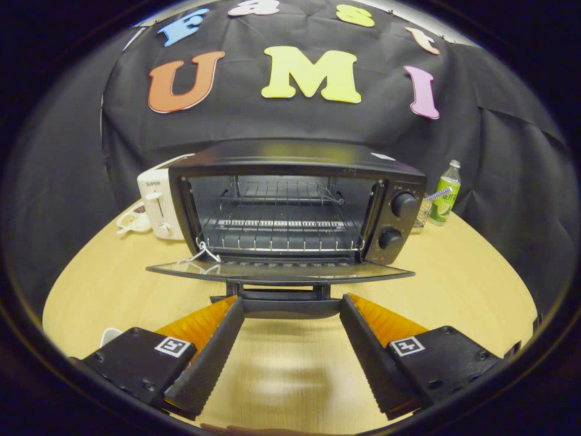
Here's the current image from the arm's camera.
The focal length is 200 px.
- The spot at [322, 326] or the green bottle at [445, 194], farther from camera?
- The green bottle at [445, 194].
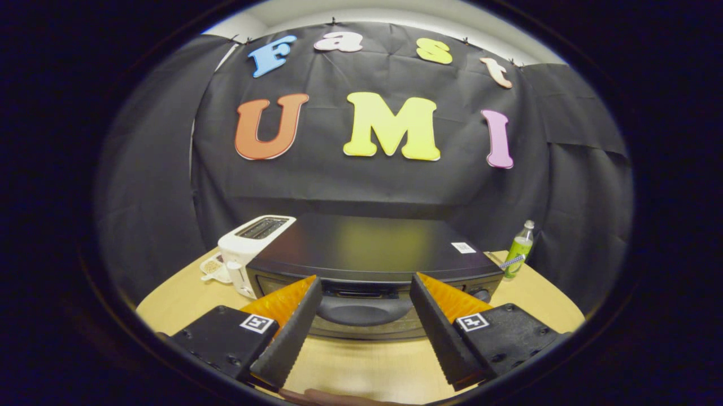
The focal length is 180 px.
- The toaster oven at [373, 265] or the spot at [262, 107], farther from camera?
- The spot at [262, 107].
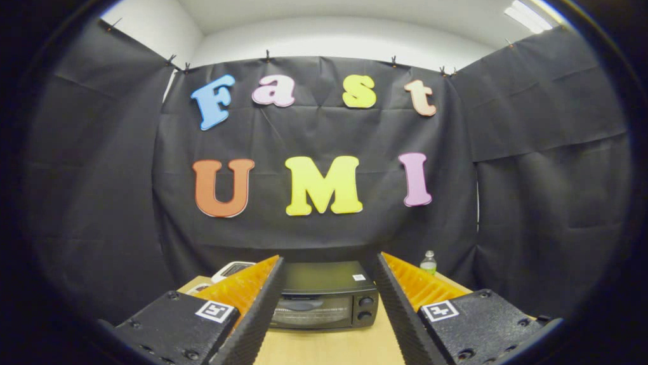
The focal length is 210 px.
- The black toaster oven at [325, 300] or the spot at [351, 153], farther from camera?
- The spot at [351, 153].
